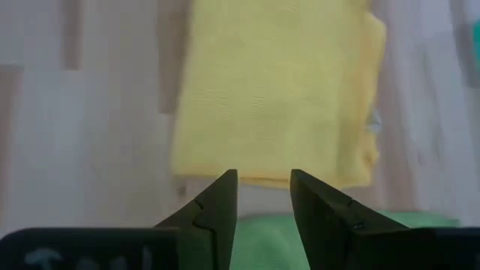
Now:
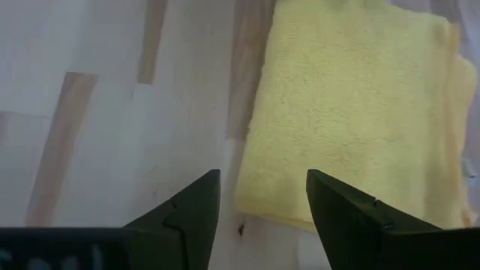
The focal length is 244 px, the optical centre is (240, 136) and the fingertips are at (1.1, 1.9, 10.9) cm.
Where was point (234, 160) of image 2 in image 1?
[169, 131]
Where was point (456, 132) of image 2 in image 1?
[365, 87]
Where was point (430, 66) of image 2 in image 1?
[342, 28]
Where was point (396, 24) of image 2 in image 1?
out of view
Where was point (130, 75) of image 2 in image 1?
[56, 63]
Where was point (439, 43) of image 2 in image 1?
[351, 4]
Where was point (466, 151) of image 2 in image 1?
[377, 101]
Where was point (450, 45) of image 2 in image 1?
[362, 4]
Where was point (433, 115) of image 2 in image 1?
[346, 74]
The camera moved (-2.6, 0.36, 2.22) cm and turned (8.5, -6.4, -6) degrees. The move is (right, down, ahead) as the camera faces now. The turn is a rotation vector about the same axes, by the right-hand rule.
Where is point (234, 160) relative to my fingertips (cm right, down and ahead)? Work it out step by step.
In image 1: (169, 131)
Lens distortion: small
Without the rotation = (169, 131) rotated by (-8.5, 6.4, 6) degrees = (196, 161)
Shift in x = 196 − 234 = -38 px
Pixels from centre = 196 − 240 = -44 px
Depth = (focal length × move right − pixels from centre × move ahead) ÷ shift = (244 × (-2.6) − (-44) × 2.22) ÷ (-38) = (-634.4 − (-97.68)) ÷ (-38) = -536.72 ÷ (-38) = 14.1 cm
Right of the camera = (x − centre x) × depth ÷ focal length = (234 − 240) × 14.1 ÷ 244 = -0.3 cm
Down from the camera = (y − centre y) × depth ÷ focal length = (160 − 136) × 14.1 ÷ 244 = 1.4 cm
Offset = (right, down, depth) − fingertips = (-0.3, 1.4, 14.1) − (1.1, 1.9, 10.9) = (-1.4, -0.5, 3.2) cm
If I closed now, would that point be between the fingertips? no
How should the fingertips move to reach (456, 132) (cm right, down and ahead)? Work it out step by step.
In image 1: (365, 87)
Lens distortion: small
Without the rotation = (365, 87) rotated by (-8.5, 6.4, 6) degrees = (402, 137)
Shift in x = 402 − 456 = -54 px
Pixels from centre = 402 − 240 = 162 px
Depth = (focal length × move right − pixels from centre × move ahead) ÷ shift = (244 × (-2.6) − 162 × 2.22) ÷ (-54) = (-634.4 − 359.64) ÷ (-54) = -994.04 ÷ (-54) = 18.4 cm
Right of the camera ≈ 16.5 cm
Down from the camera ≈ -0.3 cm
Offset = (right, down, depth) − fingertips = (16.5, -0.3, 18.4) − (1.1, 1.9, 10.9) = (15.4, -2.2, 7.5) cm
If I closed now, would that point be between the fingertips? no
